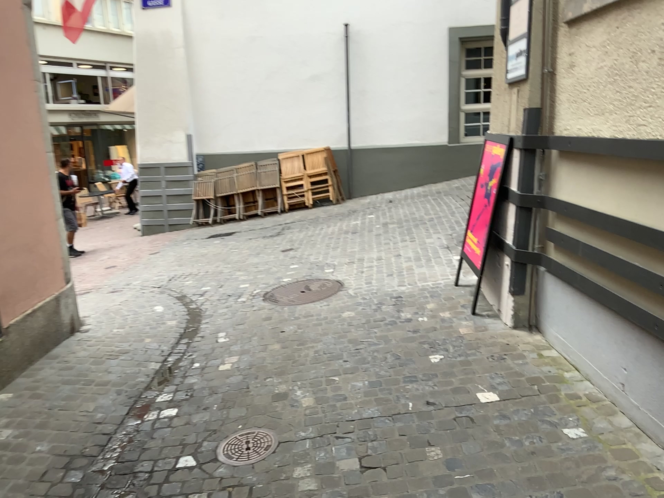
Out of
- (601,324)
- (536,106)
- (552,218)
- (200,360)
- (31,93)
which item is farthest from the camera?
(31,93)

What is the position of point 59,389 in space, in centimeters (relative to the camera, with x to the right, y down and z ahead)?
(-160, 84, 331)

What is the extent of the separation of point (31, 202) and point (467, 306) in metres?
3.17

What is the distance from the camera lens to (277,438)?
2.68 metres

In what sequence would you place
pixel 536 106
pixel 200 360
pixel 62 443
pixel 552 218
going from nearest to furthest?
pixel 62 443, pixel 552 218, pixel 536 106, pixel 200 360

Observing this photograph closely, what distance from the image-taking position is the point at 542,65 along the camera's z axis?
10.3 feet

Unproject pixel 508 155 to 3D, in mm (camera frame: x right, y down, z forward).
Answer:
(1117, -575, 3385)

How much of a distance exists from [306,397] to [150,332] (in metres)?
1.76

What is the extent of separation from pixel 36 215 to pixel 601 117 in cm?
364

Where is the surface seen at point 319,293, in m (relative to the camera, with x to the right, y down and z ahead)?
(-0.06, 0.37, 4.63)

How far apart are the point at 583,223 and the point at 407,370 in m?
1.23

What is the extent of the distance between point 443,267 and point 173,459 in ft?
9.60

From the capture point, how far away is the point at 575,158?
2.81m

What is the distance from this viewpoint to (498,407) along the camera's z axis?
8.79ft

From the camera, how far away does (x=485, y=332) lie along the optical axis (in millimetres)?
3475

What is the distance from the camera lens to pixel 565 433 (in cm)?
242

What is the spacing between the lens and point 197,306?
4820 millimetres

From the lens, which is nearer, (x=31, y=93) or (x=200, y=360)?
(x=200, y=360)

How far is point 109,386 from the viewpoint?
3365 mm

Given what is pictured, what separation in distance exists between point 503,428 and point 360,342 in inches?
49.3

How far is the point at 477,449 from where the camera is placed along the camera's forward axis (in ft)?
7.86

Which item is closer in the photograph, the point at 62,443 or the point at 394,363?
the point at 62,443
